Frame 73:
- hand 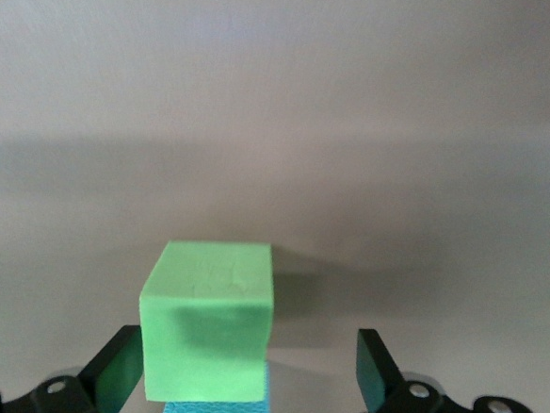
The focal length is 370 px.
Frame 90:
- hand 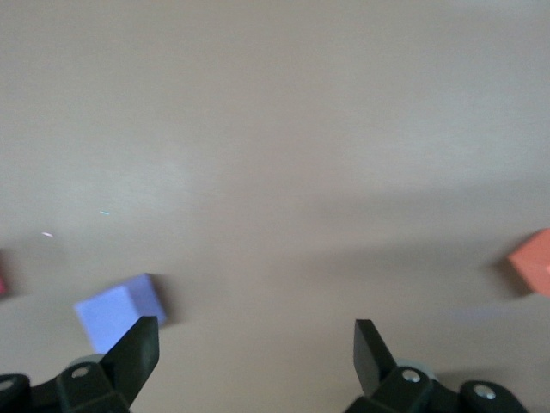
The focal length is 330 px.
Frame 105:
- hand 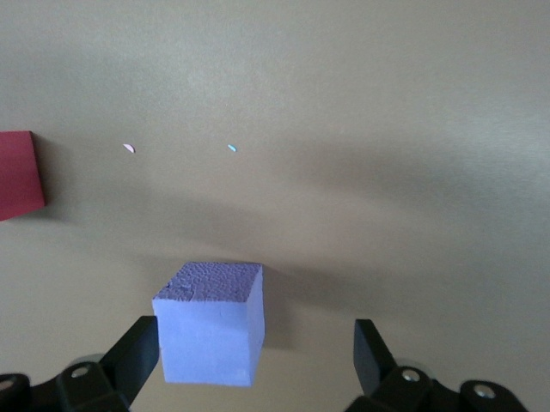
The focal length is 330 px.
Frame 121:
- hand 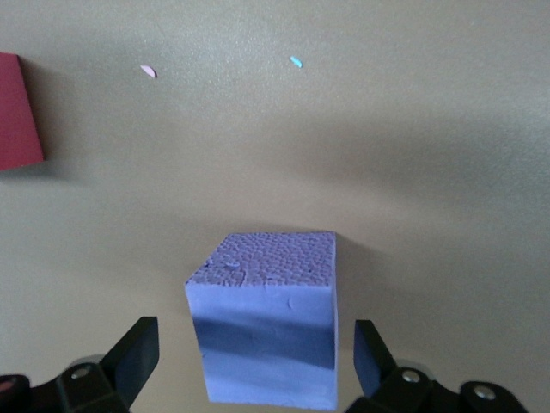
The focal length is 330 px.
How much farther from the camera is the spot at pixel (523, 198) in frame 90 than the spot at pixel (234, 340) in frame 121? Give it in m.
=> 0.276
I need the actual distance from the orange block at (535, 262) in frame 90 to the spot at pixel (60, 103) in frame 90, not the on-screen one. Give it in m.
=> 0.593
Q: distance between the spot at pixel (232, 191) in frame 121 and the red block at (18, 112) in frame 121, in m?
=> 0.125
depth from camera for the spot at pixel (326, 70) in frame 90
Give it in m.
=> 0.405
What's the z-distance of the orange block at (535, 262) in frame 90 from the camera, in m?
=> 0.381
